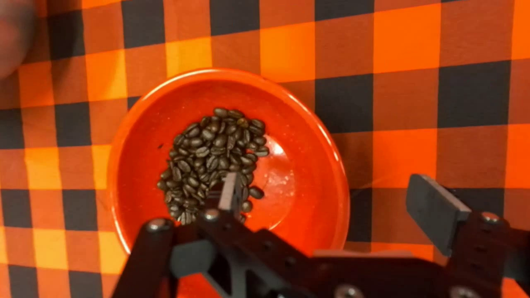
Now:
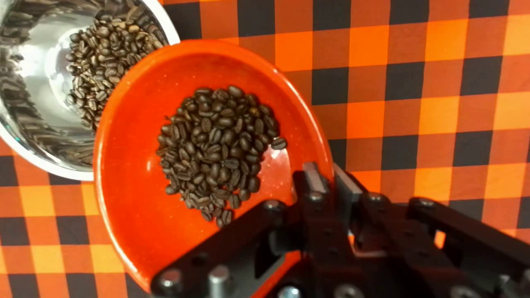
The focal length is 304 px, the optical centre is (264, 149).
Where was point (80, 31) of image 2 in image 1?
out of view
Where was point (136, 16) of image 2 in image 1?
out of view
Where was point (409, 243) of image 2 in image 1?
on the gripper
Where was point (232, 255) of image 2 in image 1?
on the gripper
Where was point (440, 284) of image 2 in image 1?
on the gripper
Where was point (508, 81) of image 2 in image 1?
out of view
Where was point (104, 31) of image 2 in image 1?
out of view
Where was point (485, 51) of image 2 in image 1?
out of view
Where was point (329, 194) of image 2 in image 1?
on the gripper
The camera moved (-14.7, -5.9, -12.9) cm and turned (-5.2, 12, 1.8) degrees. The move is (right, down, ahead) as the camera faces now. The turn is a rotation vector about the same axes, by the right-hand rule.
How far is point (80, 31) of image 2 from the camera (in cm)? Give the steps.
In image 1: out of view, so can't triangulate
Estimated depth ≈ 32.9 cm
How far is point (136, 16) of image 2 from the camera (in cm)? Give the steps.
In image 1: out of view, so can't triangulate
Estimated depth ≈ 31.6 cm
